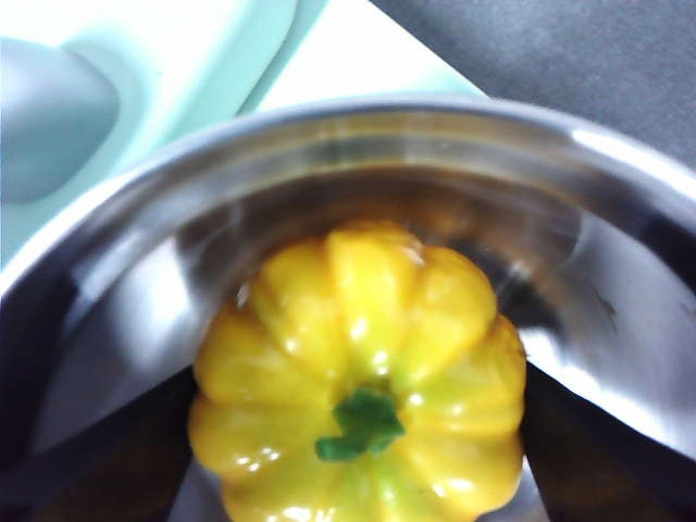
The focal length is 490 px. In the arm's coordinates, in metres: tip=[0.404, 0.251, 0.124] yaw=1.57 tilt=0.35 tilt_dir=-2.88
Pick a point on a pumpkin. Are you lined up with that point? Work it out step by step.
Pumpkin: at (359, 370)
Where the gripper would land: (360, 377)
Gap right in the picture ≈ 0.002 m
Gap up in the picture ≈ 0.009 m
Picture right, in the arm's axes = (cos(yaw), sin(yaw)) = (cos(1.57), sin(1.57)) = (0.001, 1.000)
Picture up, in the arm's axes = (-sin(yaw), cos(yaw)) = (-1.000, 0.001)
Move = gap right * picture right + gap up * picture up = 0.002 * (0.001, 1.000) + 0.009 * (-1.000, 0.001) = (-0.009, 0.002) m
Target = tip + move = (0.404, 0.251) + (-0.009, 0.002) = (0.395, 0.253) m
Distance to move = sqrt((-0.009)^2 + 0.002^2) = 0.009 m
Lined up (within 0.02 m)? 0.009 < 0.02, so yes
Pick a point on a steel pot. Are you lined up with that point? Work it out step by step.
Steel pot: at (327, 143)
Where the gripper would land: (360, 377)
Gap right in the picture ≈ -0.008 m
Gap up in the picture ≈ 0.056 m
Picture right, in the arm's axes = (cos(yaw), sin(yaw)) = (cos(1.57), sin(1.57)) = (0.001, 1.000)
Picture up, in the arm's axes = (-sin(yaw), cos(yaw)) = (-1.000, 0.001)
Move = gap right * picture right + gap up * picture up = -0.008 * (0.001, 1.000) + 0.056 * (-1.000, 0.001) = (-0.056, -0.008) m
Target = tip + move = (0.404, 0.251) + (-0.056, -0.008) = (0.348, 0.243) m
Distance to move = sqrt((-0.056)^2 + (-0.008)^2) = 0.057 m
Lined up (within 0.02 m)? 0.057 >= 0.02, so no
